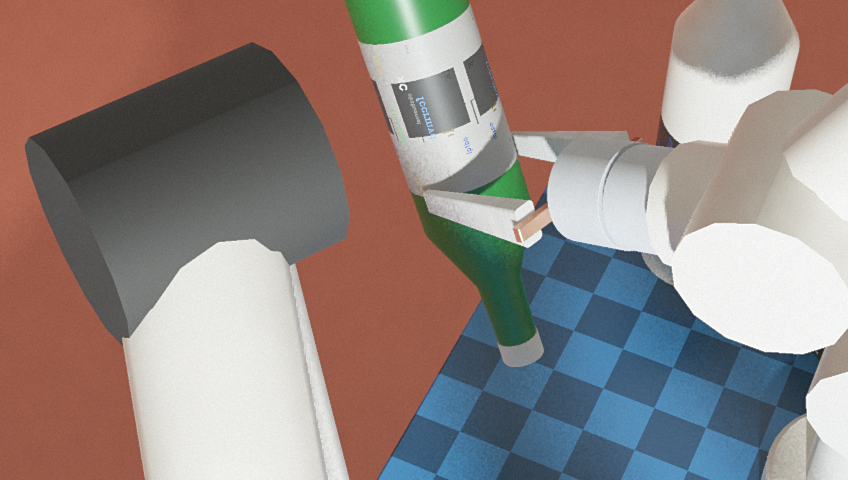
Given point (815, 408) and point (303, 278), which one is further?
point (303, 278)

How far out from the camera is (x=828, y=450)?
104.4 cm

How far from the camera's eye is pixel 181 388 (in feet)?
1.728

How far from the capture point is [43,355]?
223.0cm

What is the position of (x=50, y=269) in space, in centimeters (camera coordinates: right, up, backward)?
(-55.7, -4.4, -233.2)

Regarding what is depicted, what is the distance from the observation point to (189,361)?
20.74 inches

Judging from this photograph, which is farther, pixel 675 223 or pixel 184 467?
pixel 675 223

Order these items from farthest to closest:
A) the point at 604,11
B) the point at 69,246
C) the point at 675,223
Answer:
the point at 604,11 → the point at 675,223 → the point at 69,246

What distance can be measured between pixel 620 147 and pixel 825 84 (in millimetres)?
1751

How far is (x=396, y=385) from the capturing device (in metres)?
2.194

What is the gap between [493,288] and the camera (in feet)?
3.512

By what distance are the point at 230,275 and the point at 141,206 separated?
0.127ft

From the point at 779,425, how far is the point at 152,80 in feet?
5.391

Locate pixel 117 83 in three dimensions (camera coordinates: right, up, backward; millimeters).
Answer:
(-507, 259, -2586)

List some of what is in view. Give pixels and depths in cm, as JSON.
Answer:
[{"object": "bottle", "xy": [451, 143], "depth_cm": 100.0}]

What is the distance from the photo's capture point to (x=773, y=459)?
1.107 m

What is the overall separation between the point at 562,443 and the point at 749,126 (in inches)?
14.86

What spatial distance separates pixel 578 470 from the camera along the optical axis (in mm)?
1142
